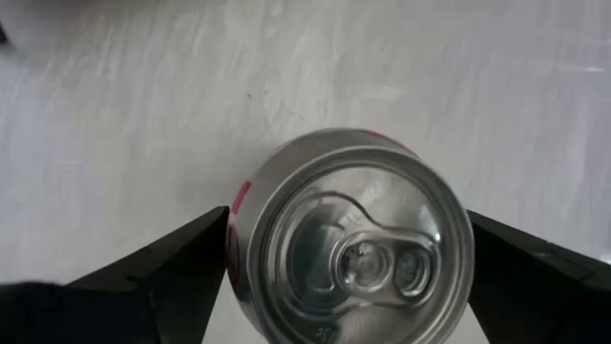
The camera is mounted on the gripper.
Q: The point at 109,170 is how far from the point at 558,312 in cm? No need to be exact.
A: 20 cm
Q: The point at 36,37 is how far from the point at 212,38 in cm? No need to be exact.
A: 9 cm
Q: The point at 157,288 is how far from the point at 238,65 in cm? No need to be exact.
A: 16 cm
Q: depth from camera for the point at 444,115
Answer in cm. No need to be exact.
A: 21 cm
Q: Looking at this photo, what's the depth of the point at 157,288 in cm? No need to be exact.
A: 6 cm
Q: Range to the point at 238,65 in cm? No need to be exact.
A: 19 cm
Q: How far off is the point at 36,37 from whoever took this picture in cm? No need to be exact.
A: 17 cm
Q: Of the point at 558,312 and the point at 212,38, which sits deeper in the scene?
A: The point at 212,38
